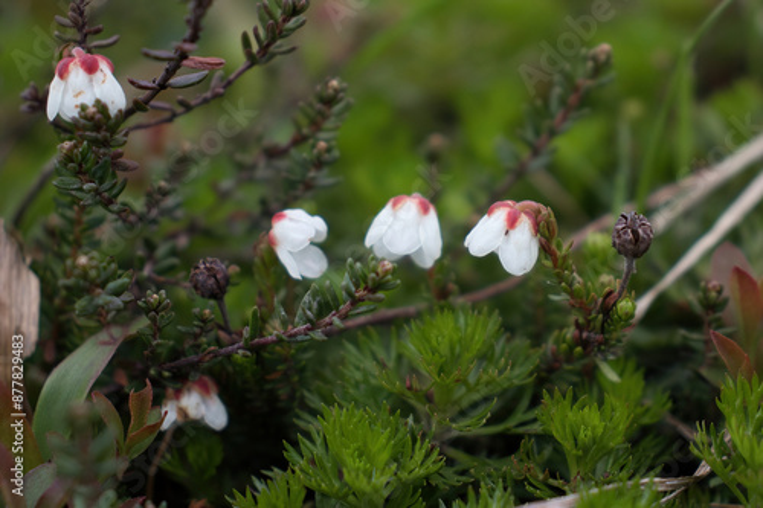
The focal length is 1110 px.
**Question:** Distance of the white bell-shaped flower at (x=406, y=231) relative to the cassiope flower at (x=83, y=86)? Reply in plain English.
**Answer:** It comes to 3.4 cm.

